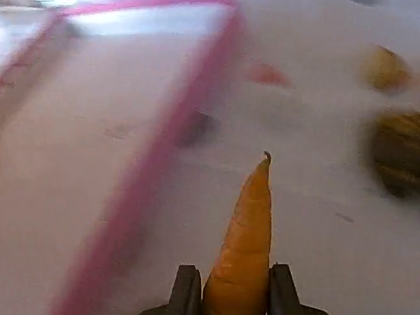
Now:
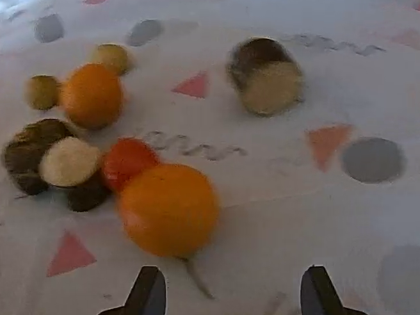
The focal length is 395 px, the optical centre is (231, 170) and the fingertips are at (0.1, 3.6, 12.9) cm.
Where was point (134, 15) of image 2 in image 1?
out of view
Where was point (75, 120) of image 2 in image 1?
out of view
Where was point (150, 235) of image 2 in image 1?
out of view
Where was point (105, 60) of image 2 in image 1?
out of view
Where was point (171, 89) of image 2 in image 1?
out of view
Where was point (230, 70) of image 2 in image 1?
out of view
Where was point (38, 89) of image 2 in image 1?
[387, 65]
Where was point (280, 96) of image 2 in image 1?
out of view
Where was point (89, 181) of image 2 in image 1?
out of view
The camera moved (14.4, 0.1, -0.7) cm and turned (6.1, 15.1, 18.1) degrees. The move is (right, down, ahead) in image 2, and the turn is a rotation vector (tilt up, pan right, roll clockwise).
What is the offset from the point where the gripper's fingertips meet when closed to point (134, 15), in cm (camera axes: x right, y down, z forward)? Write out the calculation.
Same point in image 1: out of view, so can't triangulate
Depth ≈ 29.8 cm
Right of the camera ≈ -8.0 cm
Down from the camera ≈ -12.6 cm
Offset = (right, down, depth) − fingertips = (-8.0, -12.6, 29.8) − (0.1, 3.6, 12.9) = (-8.1, -16.2, 16.9) cm
Would closing now pinch that exact spot? no
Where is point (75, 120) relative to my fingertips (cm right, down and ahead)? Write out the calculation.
Same point in image 1: out of view, so can't triangulate
Depth ≈ 21.6 cm
Right of the camera ≈ -9.1 cm
Down from the camera ≈ -2.9 cm
Offset = (right, down, depth) − fingertips = (-9.1, -2.9, 21.6) − (0.1, 3.6, 12.9) = (-9.2, -6.5, 8.7) cm
Would closing now pinch that exact spot? no
